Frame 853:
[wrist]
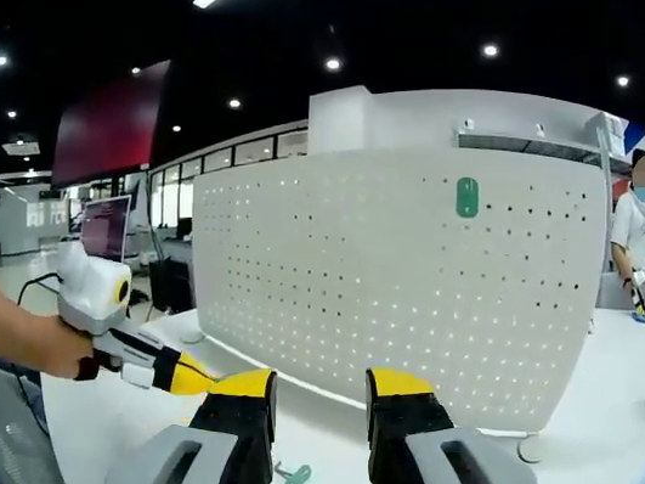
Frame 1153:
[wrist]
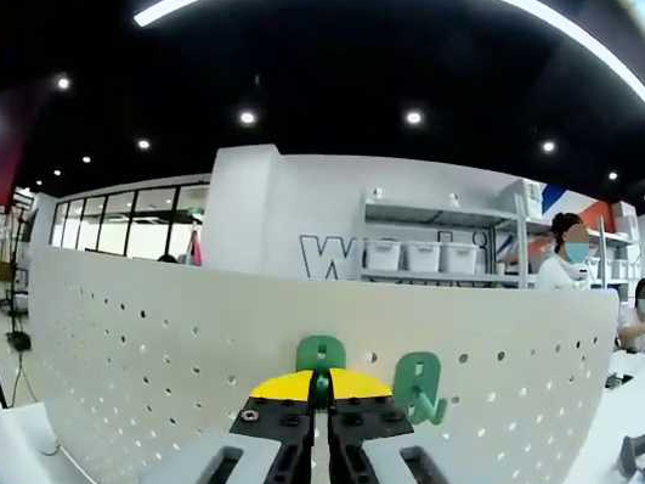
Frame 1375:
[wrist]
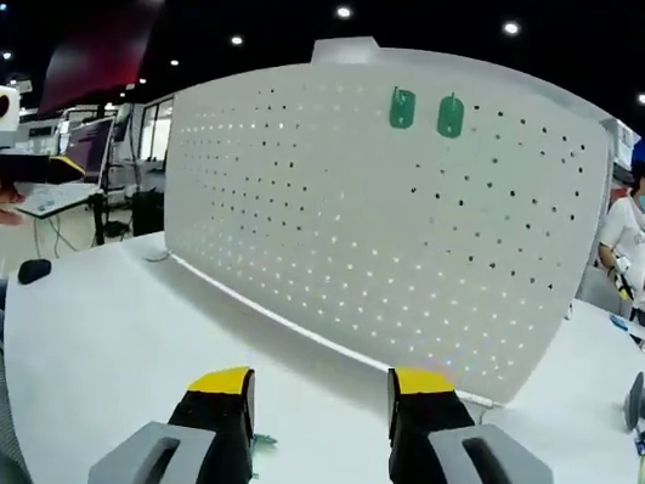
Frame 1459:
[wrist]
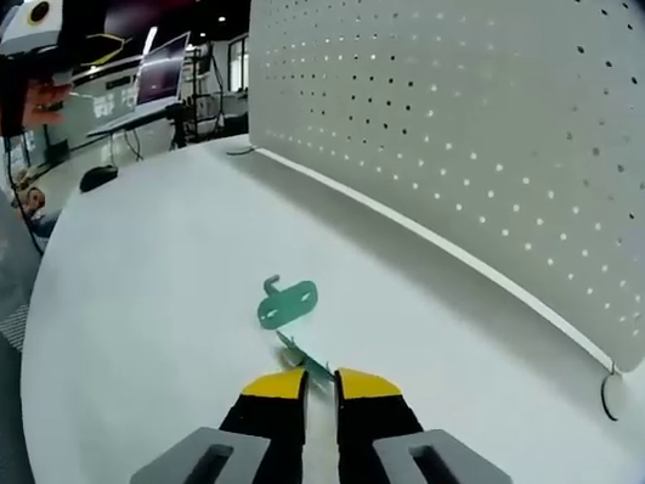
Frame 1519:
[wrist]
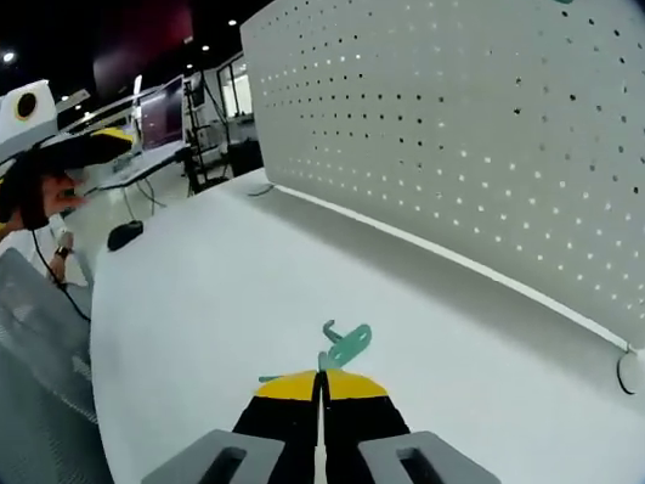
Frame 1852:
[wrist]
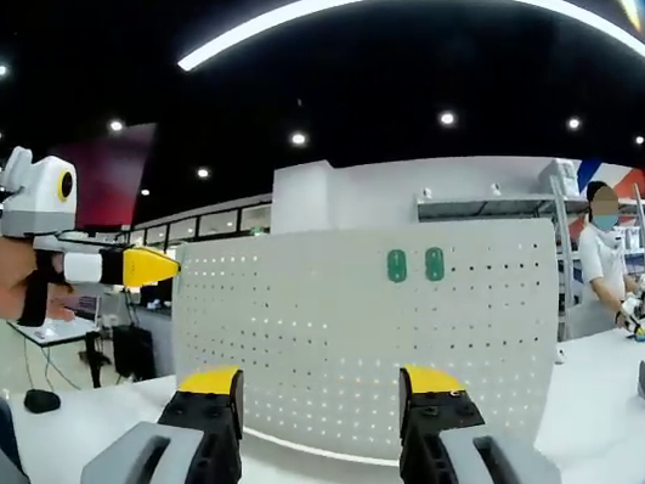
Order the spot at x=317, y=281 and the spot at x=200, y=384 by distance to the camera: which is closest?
the spot at x=200, y=384

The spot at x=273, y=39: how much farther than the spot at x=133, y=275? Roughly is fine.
~1.6m

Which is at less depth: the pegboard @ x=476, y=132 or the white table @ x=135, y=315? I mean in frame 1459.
the white table

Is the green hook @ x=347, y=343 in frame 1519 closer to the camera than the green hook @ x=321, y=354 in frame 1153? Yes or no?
no

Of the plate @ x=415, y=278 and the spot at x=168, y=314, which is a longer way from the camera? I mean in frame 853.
the spot at x=168, y=314

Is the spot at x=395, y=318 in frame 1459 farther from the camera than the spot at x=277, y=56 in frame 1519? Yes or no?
no

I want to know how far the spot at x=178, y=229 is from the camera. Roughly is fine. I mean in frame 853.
~2.7m

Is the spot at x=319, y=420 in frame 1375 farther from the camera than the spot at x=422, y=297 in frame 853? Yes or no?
no

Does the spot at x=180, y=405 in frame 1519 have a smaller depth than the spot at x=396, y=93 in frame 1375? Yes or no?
yes

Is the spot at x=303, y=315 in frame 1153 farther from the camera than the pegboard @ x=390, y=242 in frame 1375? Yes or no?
no

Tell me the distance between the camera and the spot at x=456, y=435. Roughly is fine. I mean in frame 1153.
~0.1m

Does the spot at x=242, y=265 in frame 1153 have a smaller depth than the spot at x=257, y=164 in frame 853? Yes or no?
no

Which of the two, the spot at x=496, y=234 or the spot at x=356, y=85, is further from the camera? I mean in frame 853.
the spot at x=356, y=85

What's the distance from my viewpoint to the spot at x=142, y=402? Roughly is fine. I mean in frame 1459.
~0.1m

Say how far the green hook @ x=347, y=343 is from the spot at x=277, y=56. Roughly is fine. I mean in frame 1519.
~0.4m

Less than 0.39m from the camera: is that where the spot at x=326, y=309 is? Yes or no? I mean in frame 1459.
yes

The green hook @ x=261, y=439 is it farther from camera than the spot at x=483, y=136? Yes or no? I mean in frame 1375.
no

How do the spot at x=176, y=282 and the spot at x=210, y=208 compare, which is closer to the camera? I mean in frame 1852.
the spot at x=176, y=282

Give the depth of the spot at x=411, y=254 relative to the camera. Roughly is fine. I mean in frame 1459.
~0.2m

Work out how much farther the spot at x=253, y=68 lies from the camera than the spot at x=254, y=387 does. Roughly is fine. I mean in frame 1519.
~0.2m

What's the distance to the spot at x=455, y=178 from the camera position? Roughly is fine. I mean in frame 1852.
~2.6m

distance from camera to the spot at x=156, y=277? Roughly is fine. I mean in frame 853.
~2.3m

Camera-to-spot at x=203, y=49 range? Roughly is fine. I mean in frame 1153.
~1.7m

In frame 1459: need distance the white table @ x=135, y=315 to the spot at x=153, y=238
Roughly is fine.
~0.1m

